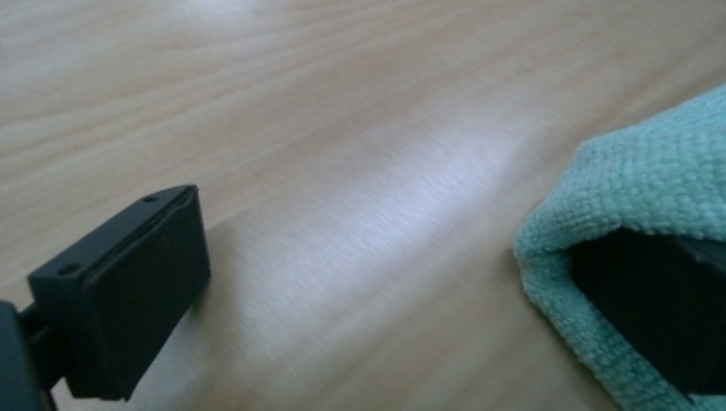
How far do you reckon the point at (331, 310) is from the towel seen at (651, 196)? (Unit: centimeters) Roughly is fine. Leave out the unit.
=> 7
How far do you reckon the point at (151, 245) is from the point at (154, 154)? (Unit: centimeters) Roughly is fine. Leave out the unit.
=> 5
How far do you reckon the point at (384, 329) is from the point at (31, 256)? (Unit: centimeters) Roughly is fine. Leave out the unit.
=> 9
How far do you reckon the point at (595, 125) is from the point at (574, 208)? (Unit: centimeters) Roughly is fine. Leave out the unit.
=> 6
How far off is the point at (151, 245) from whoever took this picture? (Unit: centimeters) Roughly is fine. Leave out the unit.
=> 7
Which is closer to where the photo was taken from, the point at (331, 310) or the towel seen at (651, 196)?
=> towel seen at (651, 196)
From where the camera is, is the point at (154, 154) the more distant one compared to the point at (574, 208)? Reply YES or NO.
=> YES
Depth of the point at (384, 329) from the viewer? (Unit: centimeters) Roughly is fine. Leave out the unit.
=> 9
